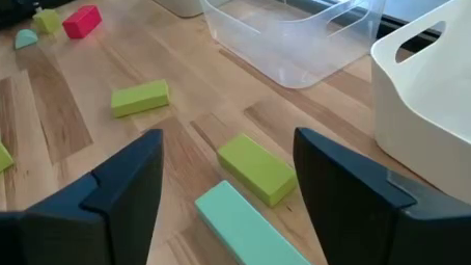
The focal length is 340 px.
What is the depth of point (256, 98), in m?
0.34
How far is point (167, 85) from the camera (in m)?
0.37
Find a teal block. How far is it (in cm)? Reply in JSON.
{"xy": [261, 248], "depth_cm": 20.7}
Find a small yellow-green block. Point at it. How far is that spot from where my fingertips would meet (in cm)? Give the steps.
Where the fingertips would meet: at (233, 141), depth ≈ 10.9 cm
Small yellow-green block: at (135, 99), depth ≈ 35.8 cm
Ahead = object depth - fingertip depth = 35.8 - 10.9 = 24.9 cm
Right of the fingertips ≈ -8.0 cm
Down from the fingertips ≈ -0.2 cm
Total distance = √(ahead² + right² + down²) = √(24.9² + (-8.0)² + (-0.2)²) = 26.2 cm
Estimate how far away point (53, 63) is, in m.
0.49
